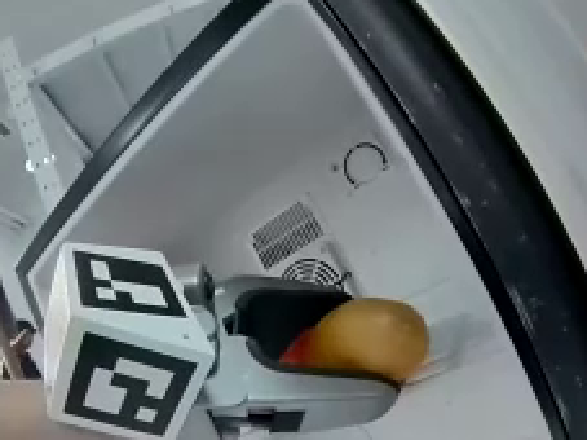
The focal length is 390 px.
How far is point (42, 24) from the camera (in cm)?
143.8
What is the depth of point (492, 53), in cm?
9.1
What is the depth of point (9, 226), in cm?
619.8
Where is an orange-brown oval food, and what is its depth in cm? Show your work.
Location: (376, 337)
Endpoints: (315, 326), (427, 348)
Span in pixels = sqrt((427 - 315)^2 + (348 - 326)^2) = 114 px
Physical span ≈ 7.0 cm
Depth = focal length * physical span / span in pixels = 390 * 7.0 / 114 = 23.9 cm
